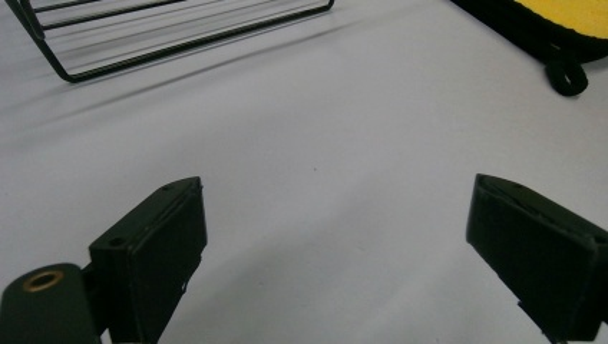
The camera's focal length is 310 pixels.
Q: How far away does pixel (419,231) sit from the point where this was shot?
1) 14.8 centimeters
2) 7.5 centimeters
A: 1
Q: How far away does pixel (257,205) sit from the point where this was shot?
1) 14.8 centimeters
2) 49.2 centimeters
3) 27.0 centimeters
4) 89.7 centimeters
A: 1
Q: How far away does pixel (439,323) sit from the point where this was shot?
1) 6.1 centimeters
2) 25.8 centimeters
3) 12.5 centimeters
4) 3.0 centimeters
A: 3
